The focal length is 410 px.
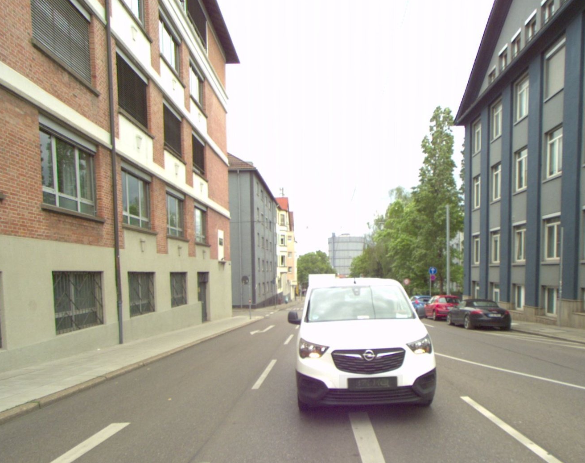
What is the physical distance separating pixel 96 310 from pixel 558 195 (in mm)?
18789

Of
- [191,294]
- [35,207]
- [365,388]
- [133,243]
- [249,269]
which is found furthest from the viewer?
[249,269]

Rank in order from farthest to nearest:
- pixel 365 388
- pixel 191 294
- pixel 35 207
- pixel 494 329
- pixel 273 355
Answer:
1. pixel 191 294
2. pixel 494 329
3. pixel 273 355
4. pixel 35 207
5. pixel 365 388

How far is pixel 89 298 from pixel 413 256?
40.5m

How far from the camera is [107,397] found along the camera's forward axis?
7194 millimetres

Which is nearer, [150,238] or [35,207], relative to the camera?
[35,207]

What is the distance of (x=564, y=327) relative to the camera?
16.0m

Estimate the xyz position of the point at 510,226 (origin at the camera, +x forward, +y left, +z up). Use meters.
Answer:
(21.82, -12.00, 0.21)

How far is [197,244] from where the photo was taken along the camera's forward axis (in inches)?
849

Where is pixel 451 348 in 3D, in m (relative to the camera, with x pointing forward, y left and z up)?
(11.14, -4.64, -3.40)

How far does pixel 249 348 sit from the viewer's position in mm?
12797

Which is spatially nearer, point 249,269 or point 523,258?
point 523,258

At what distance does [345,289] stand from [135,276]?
10710mm

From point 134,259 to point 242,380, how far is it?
810cm

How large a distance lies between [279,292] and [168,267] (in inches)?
1738

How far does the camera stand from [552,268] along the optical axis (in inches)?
697

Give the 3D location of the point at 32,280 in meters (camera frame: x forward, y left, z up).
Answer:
(9.48, 5.78, -1.17)

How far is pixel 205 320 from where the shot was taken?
23145 millimetres

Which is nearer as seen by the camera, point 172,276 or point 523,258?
point 172,276

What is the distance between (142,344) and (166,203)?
20.8 ft

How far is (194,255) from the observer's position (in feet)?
69.6

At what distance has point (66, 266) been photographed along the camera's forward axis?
10737mm

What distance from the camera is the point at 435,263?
1520 inches
